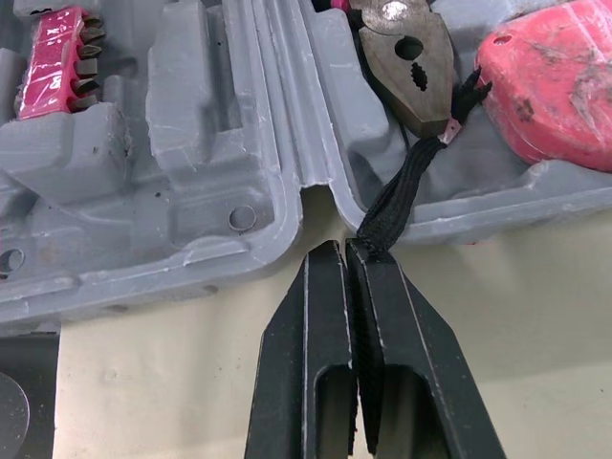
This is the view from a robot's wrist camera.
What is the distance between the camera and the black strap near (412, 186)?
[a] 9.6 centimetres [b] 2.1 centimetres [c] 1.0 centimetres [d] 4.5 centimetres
a

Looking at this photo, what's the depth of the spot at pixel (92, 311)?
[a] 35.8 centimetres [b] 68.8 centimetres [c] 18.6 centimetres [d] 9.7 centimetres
d

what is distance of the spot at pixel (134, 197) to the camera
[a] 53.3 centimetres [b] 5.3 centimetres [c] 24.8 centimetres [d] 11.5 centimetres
d

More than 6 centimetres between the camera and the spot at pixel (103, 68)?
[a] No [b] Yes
b

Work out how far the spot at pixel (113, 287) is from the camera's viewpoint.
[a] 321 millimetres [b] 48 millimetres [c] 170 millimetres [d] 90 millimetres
d

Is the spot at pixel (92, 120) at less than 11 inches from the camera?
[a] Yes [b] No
a

